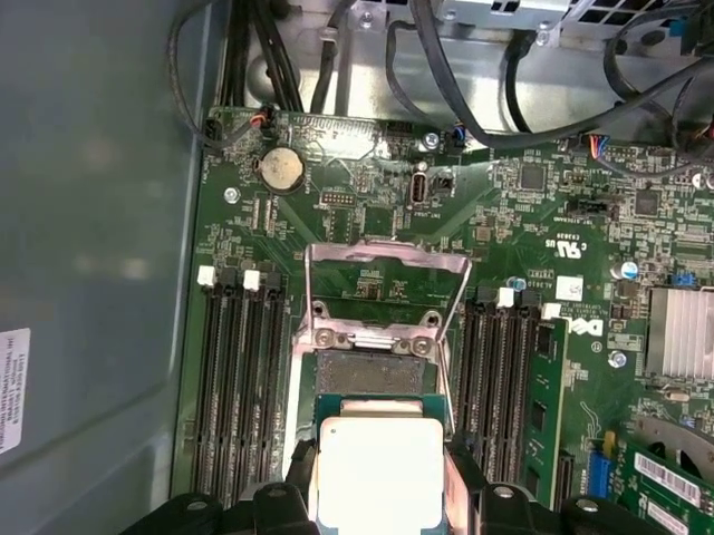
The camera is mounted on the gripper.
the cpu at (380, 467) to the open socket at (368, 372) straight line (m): 0.059
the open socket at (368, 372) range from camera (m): 0.204
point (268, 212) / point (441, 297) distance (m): 0.094
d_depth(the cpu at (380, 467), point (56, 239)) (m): 0.029
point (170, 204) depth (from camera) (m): 0.193
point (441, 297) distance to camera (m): 0.217
